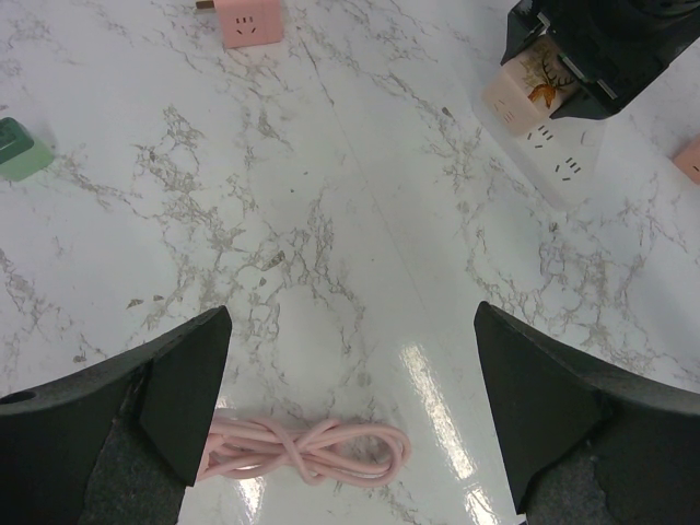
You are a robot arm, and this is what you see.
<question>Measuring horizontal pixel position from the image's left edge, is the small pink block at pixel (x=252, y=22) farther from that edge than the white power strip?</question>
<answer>no</answer>
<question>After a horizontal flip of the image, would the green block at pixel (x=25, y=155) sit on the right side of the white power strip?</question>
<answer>yes</answer>
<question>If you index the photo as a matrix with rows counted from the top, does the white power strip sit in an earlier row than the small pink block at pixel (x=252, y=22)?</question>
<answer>no</answer>
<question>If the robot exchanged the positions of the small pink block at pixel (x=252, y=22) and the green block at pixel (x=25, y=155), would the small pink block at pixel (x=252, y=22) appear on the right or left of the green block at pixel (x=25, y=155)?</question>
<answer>left</answer>
